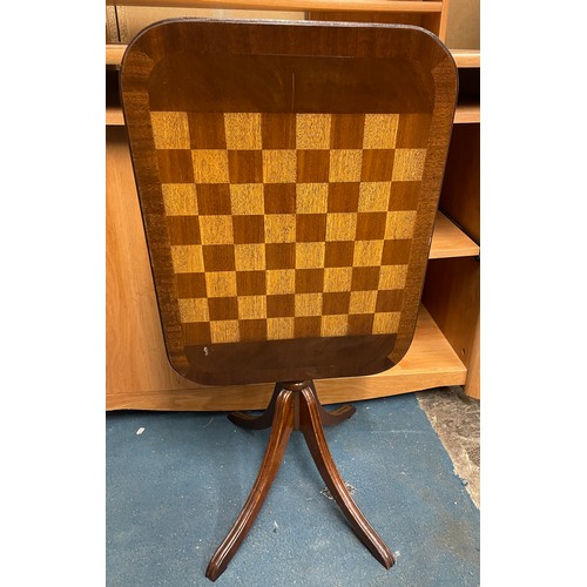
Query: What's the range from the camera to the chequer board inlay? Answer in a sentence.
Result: The distance between the lens and the chequer board inlay is 43.9 in.
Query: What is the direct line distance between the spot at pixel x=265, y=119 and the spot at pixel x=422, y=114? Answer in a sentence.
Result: The estimated distance from the spot at pixel x=422, y=114 to the spot at pixel x=265, y=119 is 8.3 in.
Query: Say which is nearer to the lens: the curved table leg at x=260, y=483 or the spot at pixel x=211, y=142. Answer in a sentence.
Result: Between the curved table leg at x=260, y=483 and the spot at pixel x=211, y=142, the one closer to the camera is the spot at pixel x=211, y=142.
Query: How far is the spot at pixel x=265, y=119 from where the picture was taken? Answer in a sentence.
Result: By my estimate, the spot at pixel x=265, y=119 is 40.6 in from the camera.
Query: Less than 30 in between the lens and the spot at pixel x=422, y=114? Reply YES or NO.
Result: NO
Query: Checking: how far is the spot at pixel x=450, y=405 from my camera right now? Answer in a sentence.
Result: The spot at pixel x=450, y=405 lies at roughly 70.1 in from the camera.
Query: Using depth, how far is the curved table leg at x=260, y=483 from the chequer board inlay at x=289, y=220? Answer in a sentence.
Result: The curved table leg at x=260, y=483 and the chequer board inlay at x=289, y=220 sit about 21.0 in from each other.
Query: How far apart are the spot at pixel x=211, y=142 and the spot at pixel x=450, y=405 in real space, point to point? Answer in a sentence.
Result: A straight line from the spot at pixel x=211, y=142 to the spot at pixel x=450, y=405 would be 38.8 in long.
